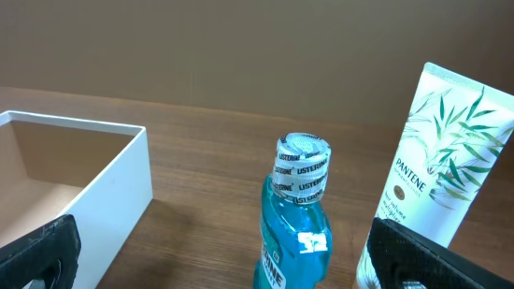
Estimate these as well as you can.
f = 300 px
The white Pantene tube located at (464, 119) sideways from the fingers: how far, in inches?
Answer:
Right 5.3 inches
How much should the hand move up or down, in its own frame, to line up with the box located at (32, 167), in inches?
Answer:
Down 5.9 inches
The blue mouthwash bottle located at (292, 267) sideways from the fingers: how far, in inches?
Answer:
Right 1.4 inches
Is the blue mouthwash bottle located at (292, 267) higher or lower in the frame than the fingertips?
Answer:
Lower
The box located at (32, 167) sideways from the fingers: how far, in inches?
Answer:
Left 10.4 inches
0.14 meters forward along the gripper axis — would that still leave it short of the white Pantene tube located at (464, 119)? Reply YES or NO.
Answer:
NO
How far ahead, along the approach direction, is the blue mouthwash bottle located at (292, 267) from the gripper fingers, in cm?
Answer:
5.3 centimeters
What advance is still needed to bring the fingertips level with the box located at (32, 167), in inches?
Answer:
10.3 inches
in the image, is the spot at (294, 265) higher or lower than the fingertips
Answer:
Lower
